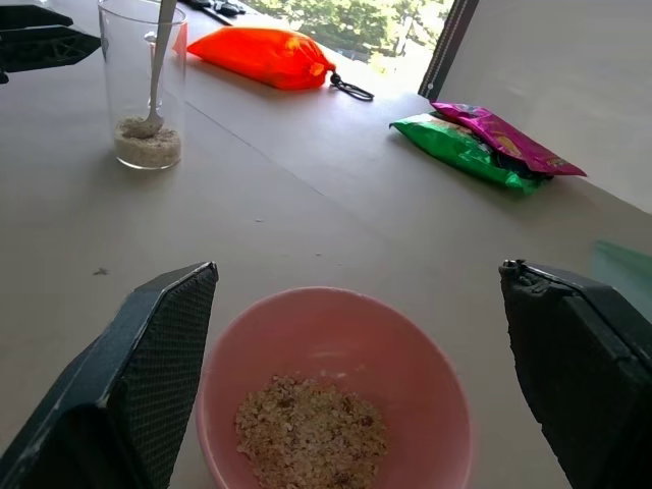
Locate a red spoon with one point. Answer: Not in this picture.
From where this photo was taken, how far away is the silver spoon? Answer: 29.9 cm.
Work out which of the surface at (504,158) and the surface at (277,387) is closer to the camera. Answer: The surface at (277,387).
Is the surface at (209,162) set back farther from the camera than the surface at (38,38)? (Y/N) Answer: Y.
